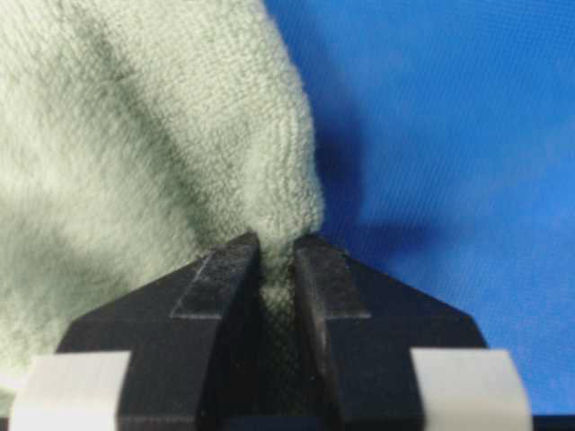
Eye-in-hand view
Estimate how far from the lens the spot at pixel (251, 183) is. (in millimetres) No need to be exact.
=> 132 mm from the camera.
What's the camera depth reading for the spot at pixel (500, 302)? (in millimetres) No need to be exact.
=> Approximately 139 mm.
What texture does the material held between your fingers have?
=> Soft, fuzzy and slightly nubby
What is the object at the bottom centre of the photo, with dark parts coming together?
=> Your gripper's fingers
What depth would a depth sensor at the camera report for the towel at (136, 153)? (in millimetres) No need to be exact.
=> It's about 137 mm away.
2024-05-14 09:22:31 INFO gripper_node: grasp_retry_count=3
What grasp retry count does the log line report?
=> 3
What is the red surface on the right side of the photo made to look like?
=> It's blue, not red, and looks like fabric
